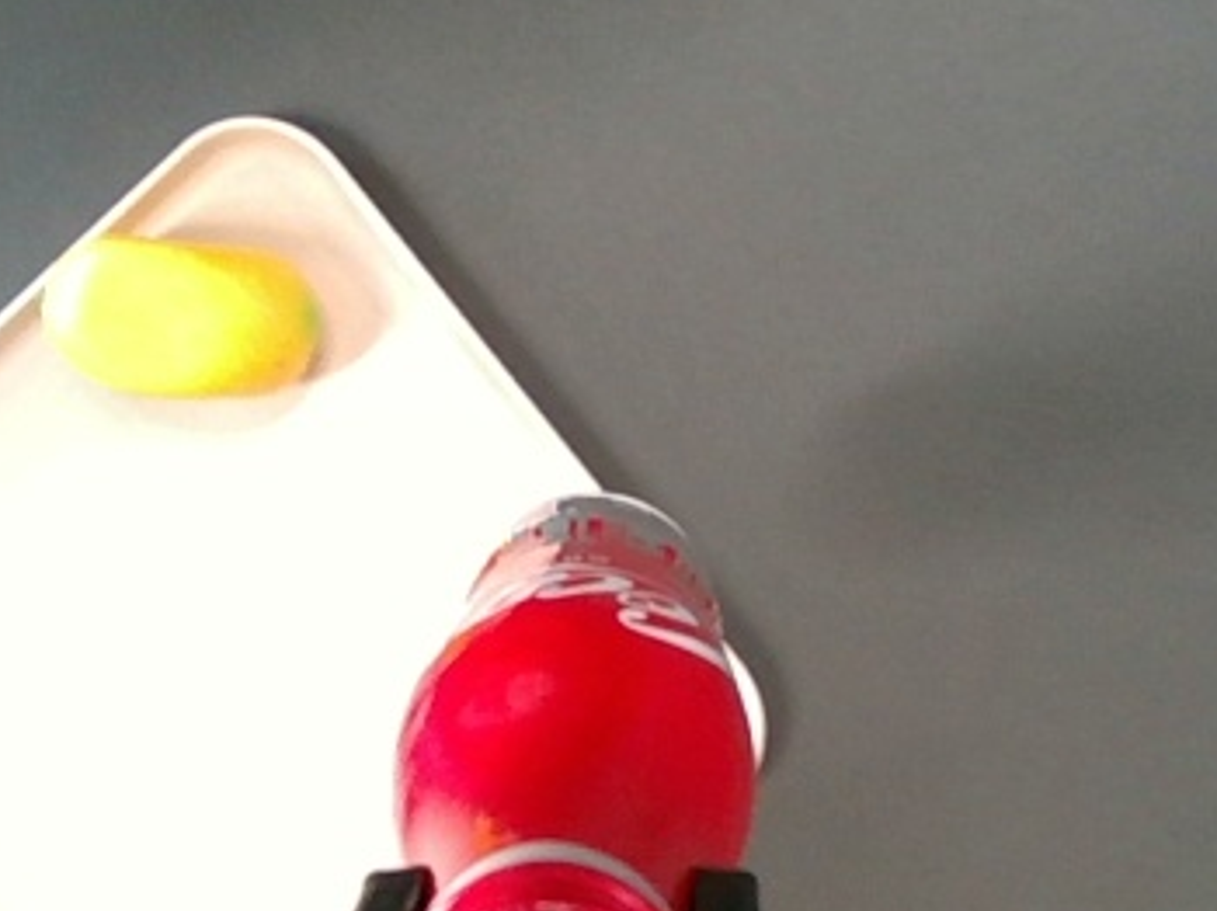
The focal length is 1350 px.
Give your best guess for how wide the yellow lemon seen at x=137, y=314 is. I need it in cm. 4
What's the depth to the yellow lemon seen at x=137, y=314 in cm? 38
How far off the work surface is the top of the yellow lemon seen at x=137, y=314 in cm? 5
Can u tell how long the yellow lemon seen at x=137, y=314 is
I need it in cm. 8
